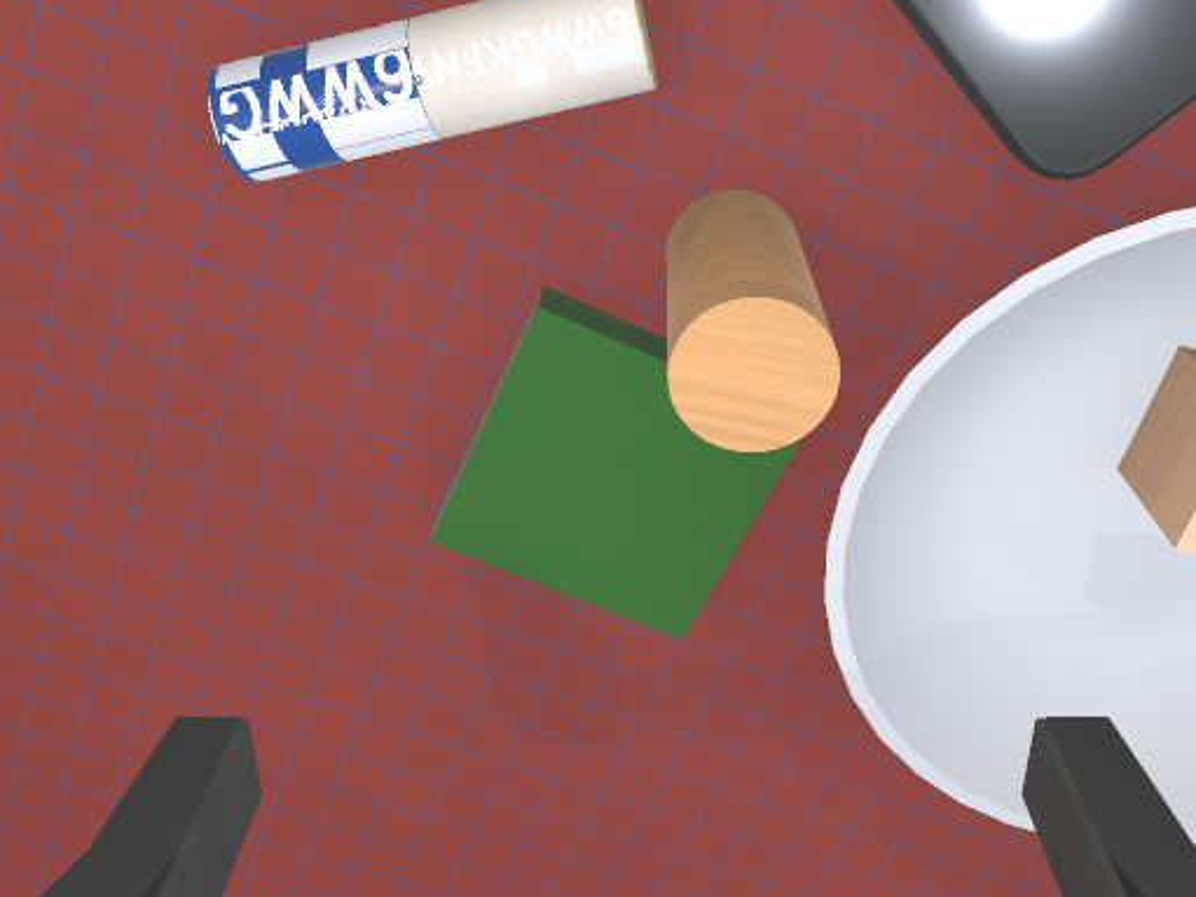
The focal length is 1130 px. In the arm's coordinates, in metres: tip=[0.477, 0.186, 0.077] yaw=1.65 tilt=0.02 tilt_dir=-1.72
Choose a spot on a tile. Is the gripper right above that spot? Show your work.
Tile: pixel (602, 474)
Spot straight below the gripper: (647, 488)
Gap right in the image ≈ -0.008 m
Gap up in the image ≈ 0.003 m
Image right, in the arm's axes = (cos(yaw), sin(yaw)) = (cos(1.65), sin(1.65)) = (-0.079, 0.997)
Image up, in the arm's axes = (-sin(yaw), cos(yaw)) = (-0.997, -0.079)
Move = gap right × image right + gap up × image up = -0.008 × (-0.079, 0.997) + 0.003 × (-0.997, -0.079) = (-0.002, -0.008) m
Goal = tip + move = (0.477, 0.186) + (-0.002, -0.008) = (0.475, 0.178) m
Length of the move = √((-0.002)² + (-0.008)²) = 0.008 m
Lined up (within 0.02 m)? 0.008 < 0.02, so yes
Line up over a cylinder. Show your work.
Cylinder: pixel (745, 326)
Spot straight below the gripper: (647, 488)
Gap right in the image ≈ 0.013 m
Gap up in the image ≈ 0.048 m
Image right, in the arm's axes = (cos(yaw), sin(yaw)) = (cos(1.65), sin(1.65)) = (-0.079, 0.997)
Image up, in the arm's axes = (-sin(yaw), cos(yaw)) = (-0.997, -0.079)
Move = gap right × image right + gap up × image up = 0.013 × (-0.079, 0.997) + 0.048 × (-0.997, -0.079) = (-0.049, 0.009) m
Goal = tip + move = (0.477, 0.186) + (-0.049, 0.009) = (0.428, 0.195) m
Length of the move = √((-0.049)² + 0.009²) = 0.050 m
Lined up already (within 0.02 m)? 0.050 ≥ 0.02, so no
